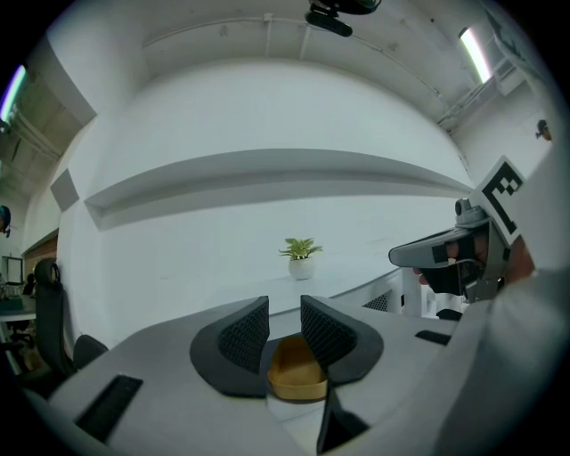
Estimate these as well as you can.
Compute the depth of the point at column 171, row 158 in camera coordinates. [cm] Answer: 41.6 centimetres
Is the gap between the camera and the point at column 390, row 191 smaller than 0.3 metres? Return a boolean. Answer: False
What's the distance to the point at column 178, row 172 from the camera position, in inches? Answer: 18.6 inches
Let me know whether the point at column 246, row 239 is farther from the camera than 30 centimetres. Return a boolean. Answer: True
